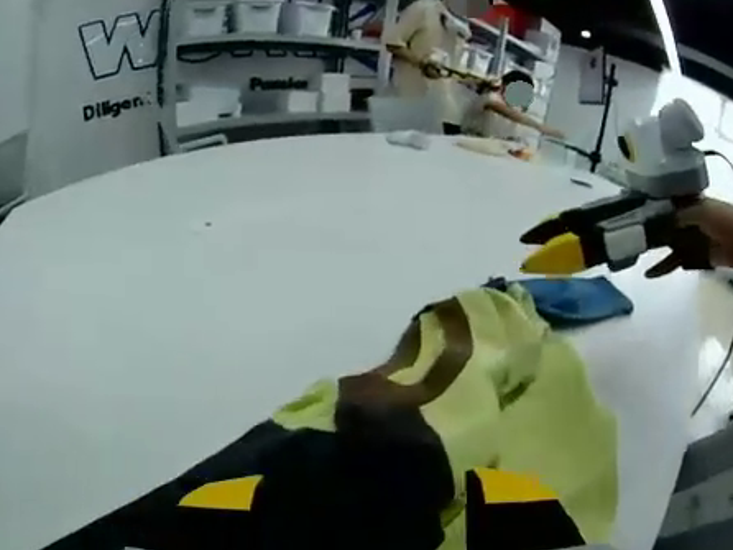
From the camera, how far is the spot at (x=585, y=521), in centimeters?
14.7 centimeters from the camera.
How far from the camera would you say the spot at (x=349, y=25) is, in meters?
2.506 meters.
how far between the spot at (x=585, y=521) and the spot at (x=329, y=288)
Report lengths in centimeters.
Around 29.8 centimeters.
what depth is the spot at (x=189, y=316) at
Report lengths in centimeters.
That's 28.4 centimeters.
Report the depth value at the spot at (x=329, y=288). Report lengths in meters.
0.341 meters.
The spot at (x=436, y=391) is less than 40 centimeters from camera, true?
yes
